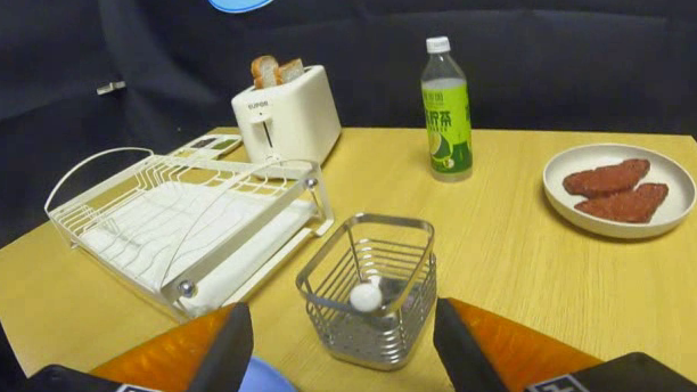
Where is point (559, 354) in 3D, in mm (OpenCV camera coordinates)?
(65, 59, 93)

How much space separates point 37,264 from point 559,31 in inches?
42.28

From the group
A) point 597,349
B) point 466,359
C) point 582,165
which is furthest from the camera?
point 582,165

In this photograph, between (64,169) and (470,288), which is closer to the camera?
(470,288)

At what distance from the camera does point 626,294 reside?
243 mm

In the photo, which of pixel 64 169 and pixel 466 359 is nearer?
pixel 466 359

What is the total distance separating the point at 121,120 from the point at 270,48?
0.70 metres

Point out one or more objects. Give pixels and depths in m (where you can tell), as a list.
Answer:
- white dish rack (187, 220): 0.521 m
- wooden table (573, 292): 0.271 m
- green bottle (448, 114): 0.440 m
- white toaster (287, 114): 0.534 m
- wire basket (370, 288)
- white plate (618, 192): 0.356 m

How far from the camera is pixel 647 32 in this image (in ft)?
1.50

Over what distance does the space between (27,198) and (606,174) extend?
1.39 metres

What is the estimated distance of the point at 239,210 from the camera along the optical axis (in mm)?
517

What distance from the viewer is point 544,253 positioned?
12.81 inches

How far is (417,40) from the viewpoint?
2.155ft

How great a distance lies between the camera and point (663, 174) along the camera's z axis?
0.34 metres

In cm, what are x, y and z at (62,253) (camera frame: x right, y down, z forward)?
(-51.4, 13.7, 52.2)

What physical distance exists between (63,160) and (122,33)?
522 mm

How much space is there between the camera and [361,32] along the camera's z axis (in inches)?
27.19

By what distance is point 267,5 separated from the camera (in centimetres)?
73.2
